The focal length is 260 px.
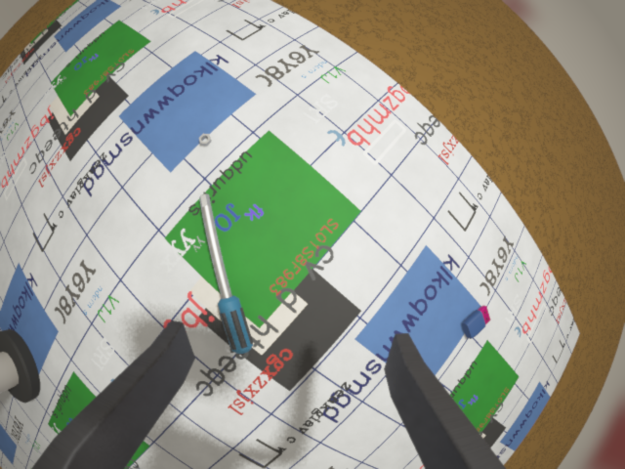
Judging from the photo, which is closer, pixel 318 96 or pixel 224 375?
pixel 224 375

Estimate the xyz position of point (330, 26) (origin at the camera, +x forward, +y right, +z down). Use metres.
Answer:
(1.265, 0.112, -1.288)

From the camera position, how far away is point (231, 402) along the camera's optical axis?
18.6cm

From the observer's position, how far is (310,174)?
21.8cm

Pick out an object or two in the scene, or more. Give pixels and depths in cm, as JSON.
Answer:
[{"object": "nut", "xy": [203, 137], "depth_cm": 20.5}, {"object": "plug", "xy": [476, 321], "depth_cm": 21.7}, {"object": "screwdriver", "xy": [228, 302], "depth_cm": 17.9}]

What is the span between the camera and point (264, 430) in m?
0.186

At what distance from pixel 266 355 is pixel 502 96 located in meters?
2.285

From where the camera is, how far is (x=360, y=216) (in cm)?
22.1

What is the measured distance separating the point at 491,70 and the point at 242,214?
2371 millimetres

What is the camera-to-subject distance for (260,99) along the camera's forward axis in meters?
0.219

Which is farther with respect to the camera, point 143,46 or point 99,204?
point 143,46

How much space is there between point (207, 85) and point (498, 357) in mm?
434

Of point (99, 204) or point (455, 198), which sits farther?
point (455, 198)

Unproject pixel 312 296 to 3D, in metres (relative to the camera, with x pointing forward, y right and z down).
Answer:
(0.207, 0.000, 0.050)

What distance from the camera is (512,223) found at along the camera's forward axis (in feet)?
0.825

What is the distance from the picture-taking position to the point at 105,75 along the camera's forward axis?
0.196 metres

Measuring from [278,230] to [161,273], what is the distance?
0.346ft

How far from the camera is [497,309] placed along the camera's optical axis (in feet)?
0.773
